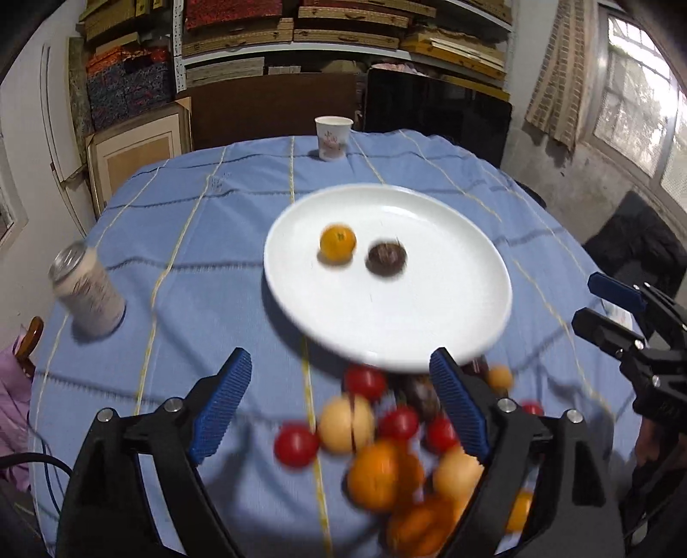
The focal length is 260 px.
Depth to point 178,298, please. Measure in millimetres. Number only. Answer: 233
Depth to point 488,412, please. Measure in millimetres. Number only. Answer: 65
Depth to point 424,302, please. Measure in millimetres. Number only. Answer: 251
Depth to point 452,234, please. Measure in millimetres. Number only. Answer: 314
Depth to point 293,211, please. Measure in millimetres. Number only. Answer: 288
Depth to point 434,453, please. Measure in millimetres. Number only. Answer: 157
